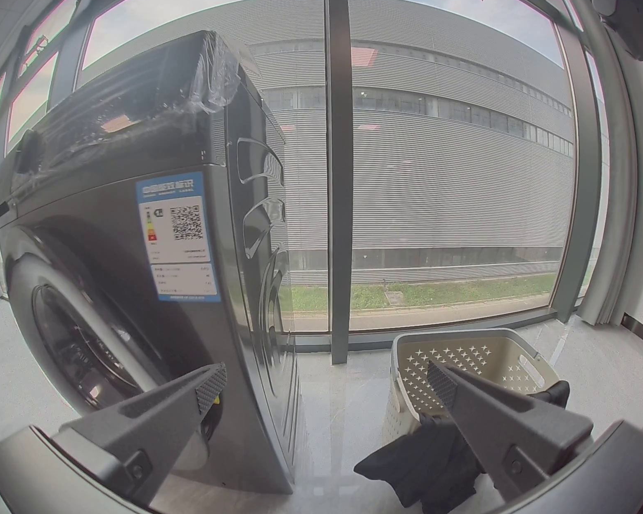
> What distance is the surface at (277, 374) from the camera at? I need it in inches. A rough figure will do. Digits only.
13
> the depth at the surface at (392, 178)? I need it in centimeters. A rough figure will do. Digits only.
76
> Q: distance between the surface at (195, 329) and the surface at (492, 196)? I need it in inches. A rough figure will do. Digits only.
44
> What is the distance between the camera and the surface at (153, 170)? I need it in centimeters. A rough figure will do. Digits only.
14
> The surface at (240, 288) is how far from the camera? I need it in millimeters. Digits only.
198
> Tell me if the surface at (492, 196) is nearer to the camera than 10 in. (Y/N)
N
